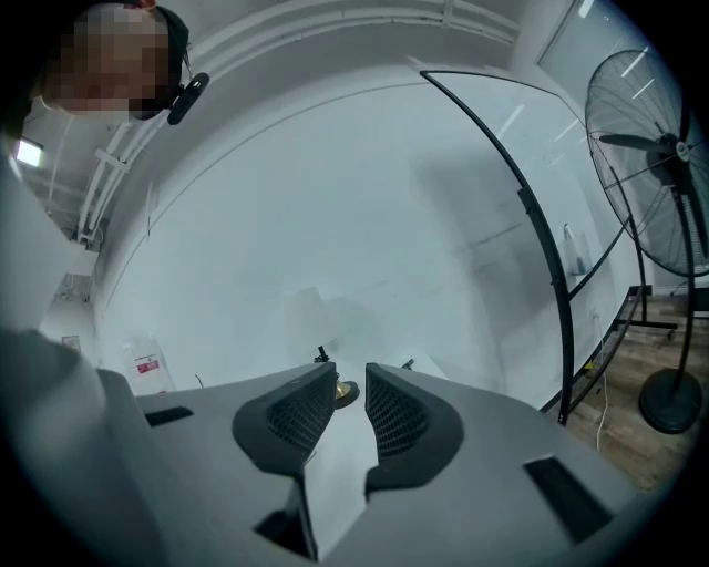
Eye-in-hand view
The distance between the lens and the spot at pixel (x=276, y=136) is 73.2 cm.
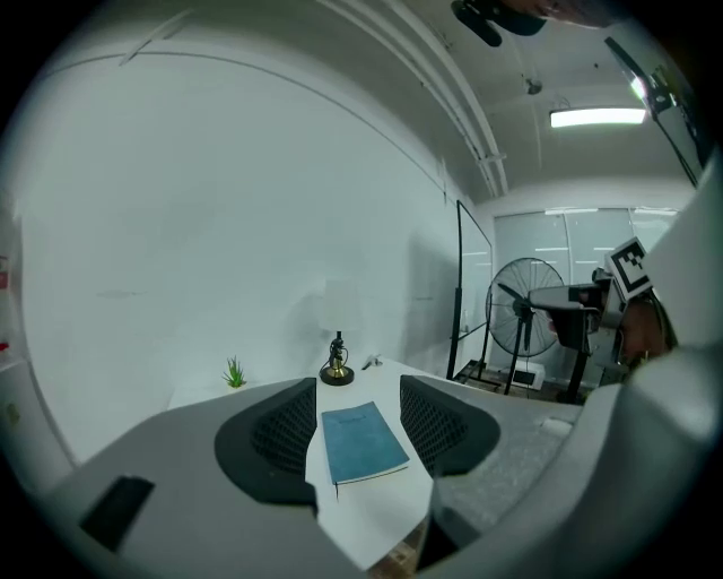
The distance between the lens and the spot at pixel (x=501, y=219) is 212.7 cm.
